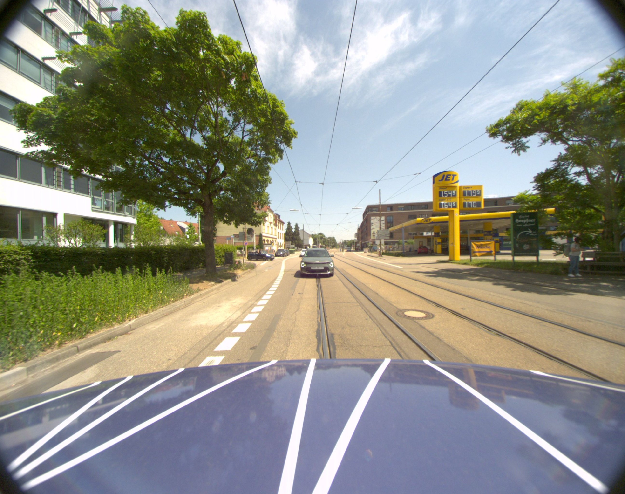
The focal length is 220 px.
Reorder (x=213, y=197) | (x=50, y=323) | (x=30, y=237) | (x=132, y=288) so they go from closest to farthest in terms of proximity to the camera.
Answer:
1. (x=50, y=323)
2. (x=132, y=288)
3. (x=213, y=197)
4. (x=30, y=237)

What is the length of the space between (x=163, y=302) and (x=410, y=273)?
12.5 meters

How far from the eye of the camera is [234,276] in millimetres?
12449

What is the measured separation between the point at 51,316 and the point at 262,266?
57.0 feet

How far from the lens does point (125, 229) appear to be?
2107 cm

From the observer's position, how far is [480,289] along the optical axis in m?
8.42

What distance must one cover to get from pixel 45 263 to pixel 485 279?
58.7 feet

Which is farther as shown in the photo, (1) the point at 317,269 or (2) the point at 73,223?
(2) the point at 73,223

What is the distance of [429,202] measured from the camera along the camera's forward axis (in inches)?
3054

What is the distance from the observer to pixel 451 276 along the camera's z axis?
12.0 metres

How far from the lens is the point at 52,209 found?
1406cm

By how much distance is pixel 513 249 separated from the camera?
13.0 meters

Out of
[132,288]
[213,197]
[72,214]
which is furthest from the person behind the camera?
[72,214]

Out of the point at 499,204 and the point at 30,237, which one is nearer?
the point at 30,237

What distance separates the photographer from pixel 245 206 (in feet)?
51.1

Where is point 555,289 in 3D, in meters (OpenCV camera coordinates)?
(8.81, 1.46, 8.00)

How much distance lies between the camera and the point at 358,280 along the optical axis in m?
10.9

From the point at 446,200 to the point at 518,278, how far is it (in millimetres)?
10455

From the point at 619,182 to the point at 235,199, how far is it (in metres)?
18.8

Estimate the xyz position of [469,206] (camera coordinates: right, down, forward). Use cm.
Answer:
(1347, -373, 1896)

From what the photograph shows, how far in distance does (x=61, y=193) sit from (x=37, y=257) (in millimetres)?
11715

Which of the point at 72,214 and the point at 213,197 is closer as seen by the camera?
the point at 213,197

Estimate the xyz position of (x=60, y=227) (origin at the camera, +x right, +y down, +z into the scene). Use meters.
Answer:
(-16.74, -1.45, 14.49)
